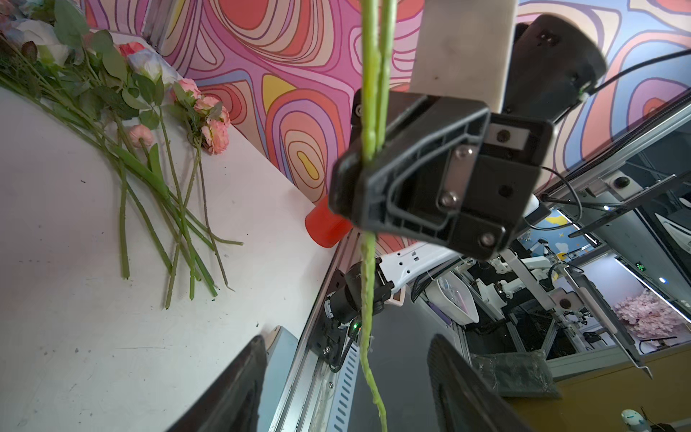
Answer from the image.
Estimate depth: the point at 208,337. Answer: approx. 0.332 m
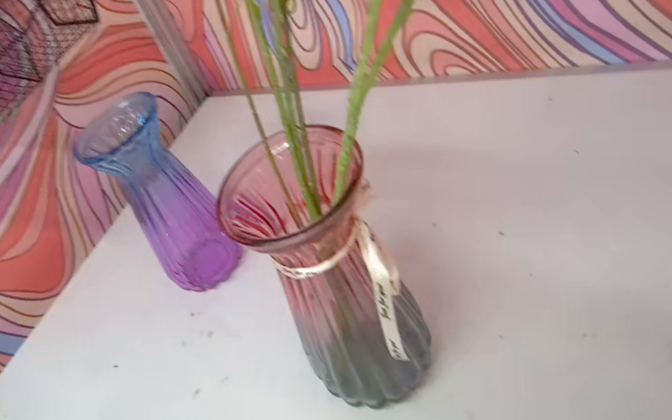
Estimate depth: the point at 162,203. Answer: approx. 0.471 m
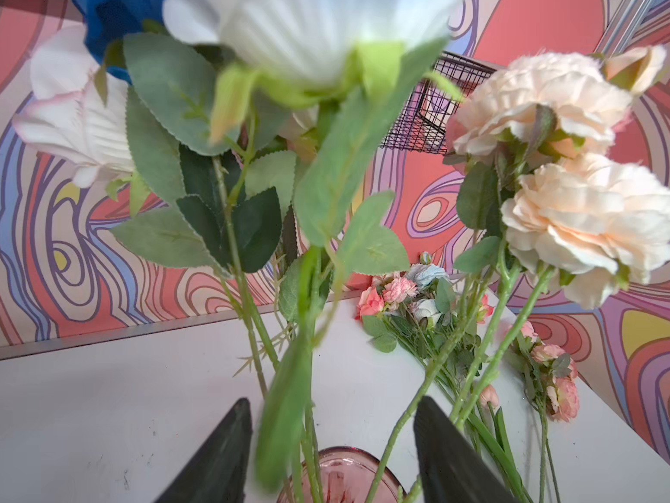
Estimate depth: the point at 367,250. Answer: approx. 0.194 m
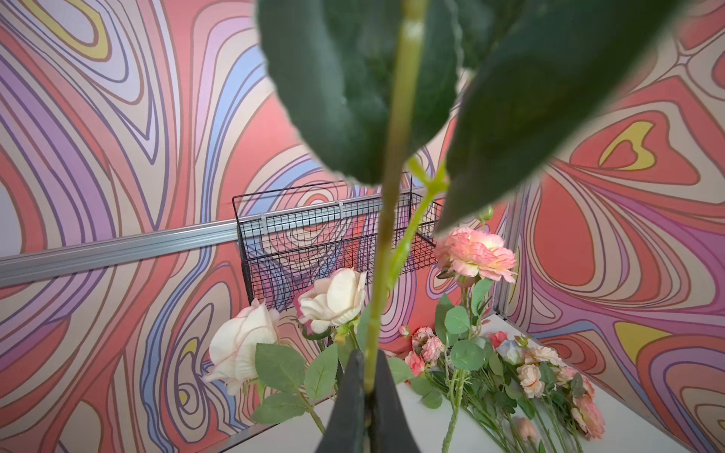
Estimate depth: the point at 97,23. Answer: approx. 0.339 m
